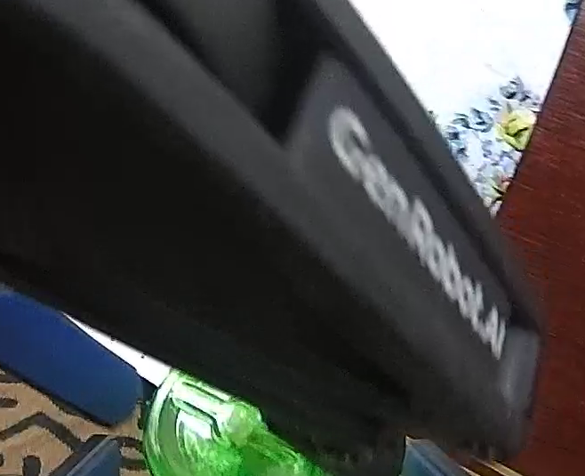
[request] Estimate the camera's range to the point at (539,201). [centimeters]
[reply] The depth is 21.5 cm.
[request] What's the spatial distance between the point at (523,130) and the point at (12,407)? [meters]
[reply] Roughly 0.203 m in a straight line.
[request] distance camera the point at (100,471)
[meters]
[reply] It's 0.105 m away.
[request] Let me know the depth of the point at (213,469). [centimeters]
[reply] Somewhere near 13.2 cm.
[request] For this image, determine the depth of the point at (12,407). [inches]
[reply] Approximately 8.5 in.
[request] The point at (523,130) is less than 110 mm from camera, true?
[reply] no
